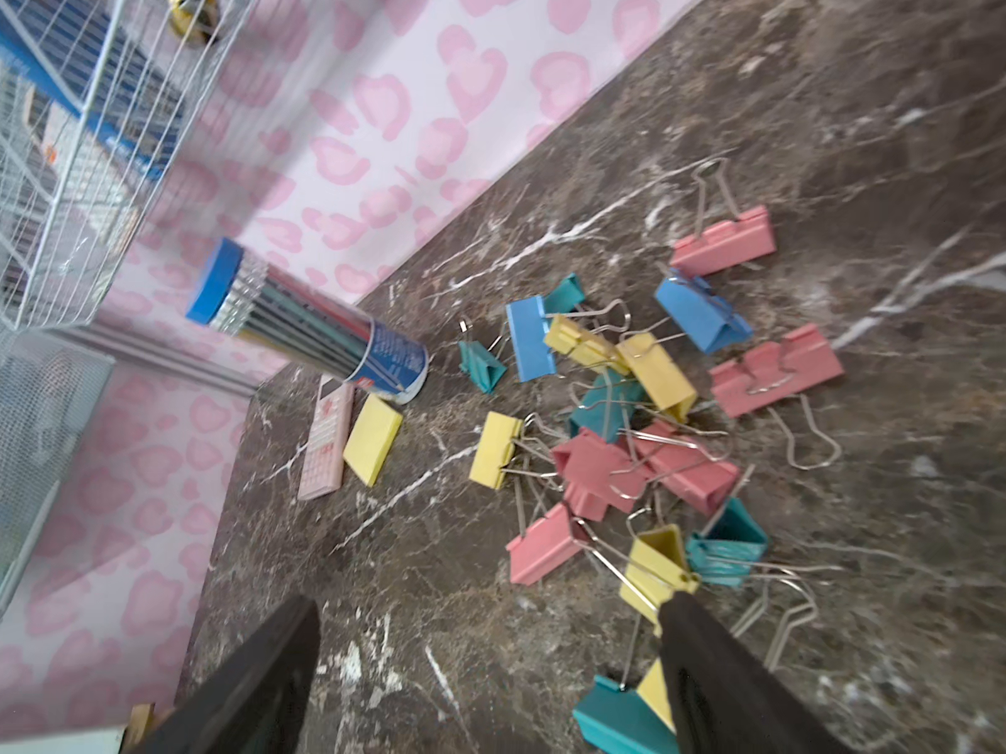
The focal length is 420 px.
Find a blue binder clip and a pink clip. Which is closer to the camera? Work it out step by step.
Blue binder clip: pixel (701, 312), depth ≈ 23.1 cm
Pink clip: pixel (777, 370), depth ≈ 19.9 cm
Depths: 19.9 < 23.1
Closer: pink clip
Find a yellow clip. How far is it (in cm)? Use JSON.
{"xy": [500, 430], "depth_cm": 31.8}
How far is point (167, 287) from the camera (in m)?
0.66
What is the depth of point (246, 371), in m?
0.86
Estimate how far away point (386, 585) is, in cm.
37.4
